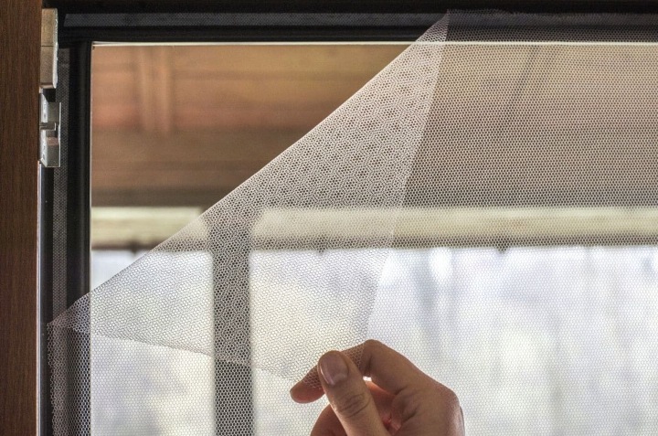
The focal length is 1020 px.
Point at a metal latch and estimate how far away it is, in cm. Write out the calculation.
Position in the image: (48, 95)
Edge pixels: (48, 9), (48, 166)
Apparent size = 166 - 9 = 157 px
Actual size ~ 10.5 cm
Distance = focal length * actual size / apparent size = 1020 * 10.5 / 157 = 68.2 cm
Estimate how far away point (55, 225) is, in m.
0.718
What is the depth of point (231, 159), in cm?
86.8
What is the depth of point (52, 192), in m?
0.721
